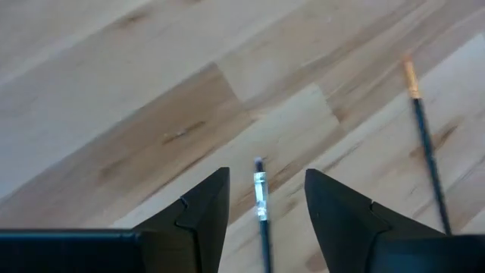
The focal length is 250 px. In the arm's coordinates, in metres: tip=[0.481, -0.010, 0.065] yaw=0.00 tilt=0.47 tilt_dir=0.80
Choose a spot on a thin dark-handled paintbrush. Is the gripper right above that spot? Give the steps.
Thin dark-handled paintbrush: pixel (427, 142)
Going straight down, the gripper lands at: (237, 168)
Offset right in the image ≈ 0.152 m
Offset up in the image ≈ 0.013 m
Image right, in the arm's axes = (cos(yaw), sin(yaw)) = (cos(0.00), sin(0.00)) = (1.000, 0.000)
Image up, in the arm's axes = (-sin(yaw), cos(yaw)) = (0.000, 1.000)
Move = offset right × image right + offset up × image up = 0.152 × (1.000, 0.000) + 0.013 × (0.000, 1.000) = (0.152, 0.013) m
Goal = tip + move = (0.481, -0.010) + (0.152, 0.013) = (0.633, 0.003) m
Distance to move = √(0.152² + 0.013²) = 0.153 m
Lined up (within 0.02 m)? 0.153 ≥ 0.02, so no
